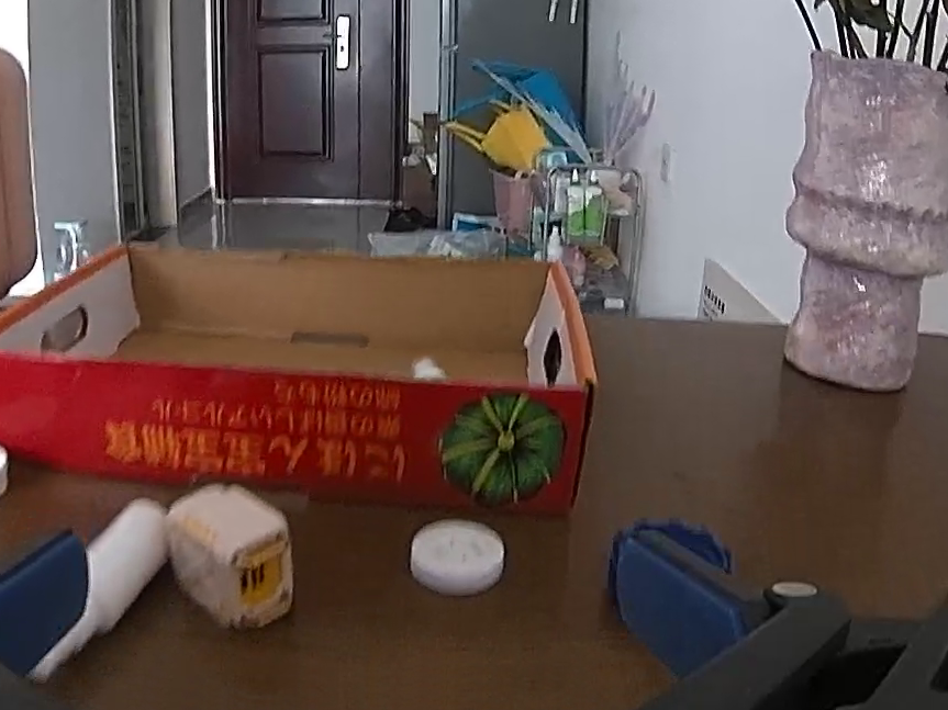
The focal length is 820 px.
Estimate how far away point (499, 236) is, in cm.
277.3
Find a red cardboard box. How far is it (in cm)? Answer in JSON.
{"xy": [288, 431], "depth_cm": 38.7}
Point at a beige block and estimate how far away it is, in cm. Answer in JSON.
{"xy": [233, 568], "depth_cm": 29.6}
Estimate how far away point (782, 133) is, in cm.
113.6
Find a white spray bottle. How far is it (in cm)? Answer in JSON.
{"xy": [118, 574], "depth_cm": 30.3}
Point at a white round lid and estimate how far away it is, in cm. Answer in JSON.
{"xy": [458, 558], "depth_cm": 34.1}
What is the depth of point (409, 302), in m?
0.588
